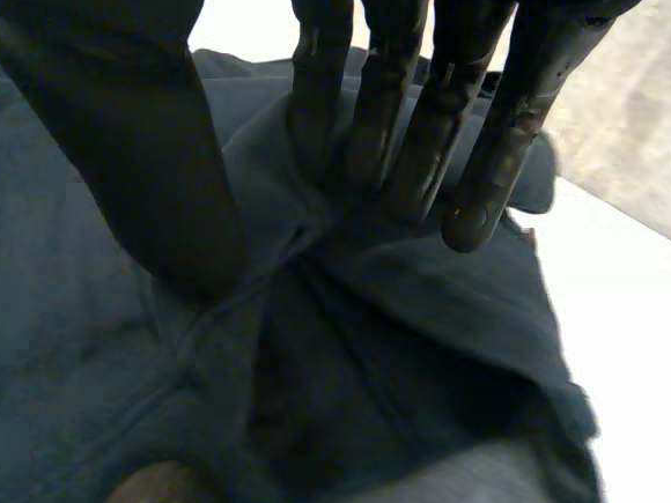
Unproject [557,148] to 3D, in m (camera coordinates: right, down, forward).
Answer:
(0.287, -0.134, 0.598)

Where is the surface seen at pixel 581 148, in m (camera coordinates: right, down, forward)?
(0.308, -0.129, 0.578)

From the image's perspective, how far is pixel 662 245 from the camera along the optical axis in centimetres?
47.6

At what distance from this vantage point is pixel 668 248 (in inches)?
18.76

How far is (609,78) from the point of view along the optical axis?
1.799 feet

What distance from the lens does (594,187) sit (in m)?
0.573

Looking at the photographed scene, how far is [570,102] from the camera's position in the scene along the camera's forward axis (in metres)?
0.581

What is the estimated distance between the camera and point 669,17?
1.649 ft

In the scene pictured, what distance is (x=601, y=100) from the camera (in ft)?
1.826

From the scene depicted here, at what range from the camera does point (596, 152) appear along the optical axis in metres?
0.567

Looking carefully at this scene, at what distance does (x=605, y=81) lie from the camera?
0.551m
